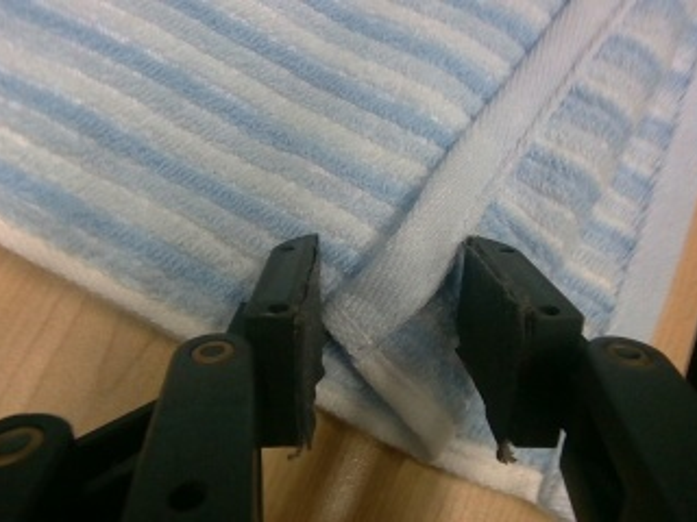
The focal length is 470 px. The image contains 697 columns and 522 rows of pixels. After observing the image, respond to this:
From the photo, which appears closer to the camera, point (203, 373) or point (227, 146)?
point (203, 373)

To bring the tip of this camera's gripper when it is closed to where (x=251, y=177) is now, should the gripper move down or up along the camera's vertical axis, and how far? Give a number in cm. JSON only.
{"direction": "up", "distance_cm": 2.9}

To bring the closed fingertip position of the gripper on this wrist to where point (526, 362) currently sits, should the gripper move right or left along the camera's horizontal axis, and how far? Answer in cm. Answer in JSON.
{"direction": "right", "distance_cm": 1.9}

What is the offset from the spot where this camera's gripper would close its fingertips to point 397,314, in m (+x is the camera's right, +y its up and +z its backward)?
(0.001, -0.004, 0.011)

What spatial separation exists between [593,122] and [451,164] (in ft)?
0.188

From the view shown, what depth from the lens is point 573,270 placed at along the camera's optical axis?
12.3 cm

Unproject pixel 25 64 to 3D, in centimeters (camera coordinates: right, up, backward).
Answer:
(-8.2, 5.0, -11.8)

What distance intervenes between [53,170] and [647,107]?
0.172 metres

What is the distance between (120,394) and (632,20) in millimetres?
181

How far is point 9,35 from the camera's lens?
4.68 inches

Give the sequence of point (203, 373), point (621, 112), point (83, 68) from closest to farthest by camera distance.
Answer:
point (203, 373), point (83, 68), point (621, 112)

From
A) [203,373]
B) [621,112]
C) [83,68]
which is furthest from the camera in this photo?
[621,112]

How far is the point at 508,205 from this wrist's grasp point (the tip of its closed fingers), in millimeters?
37

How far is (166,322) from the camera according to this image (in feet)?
0.368

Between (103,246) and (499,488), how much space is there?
109mm

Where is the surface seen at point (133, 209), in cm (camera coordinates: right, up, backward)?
(-5.3, 1.3, -11.6)

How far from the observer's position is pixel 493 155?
119 millimetres

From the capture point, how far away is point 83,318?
0.362ft

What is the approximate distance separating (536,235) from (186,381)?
0.090m

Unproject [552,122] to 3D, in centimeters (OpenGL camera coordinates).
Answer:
(6.0, 4.0, -13.8)

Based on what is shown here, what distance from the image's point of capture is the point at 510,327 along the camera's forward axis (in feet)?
0.263

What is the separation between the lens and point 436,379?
0.338ft

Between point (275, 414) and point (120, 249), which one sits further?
point (120, 249)

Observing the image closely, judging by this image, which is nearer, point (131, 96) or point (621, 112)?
point (131, 96)

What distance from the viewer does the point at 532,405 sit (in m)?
0.078

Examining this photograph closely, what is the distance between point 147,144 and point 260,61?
0.123 ft

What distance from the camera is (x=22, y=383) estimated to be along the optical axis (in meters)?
0.105
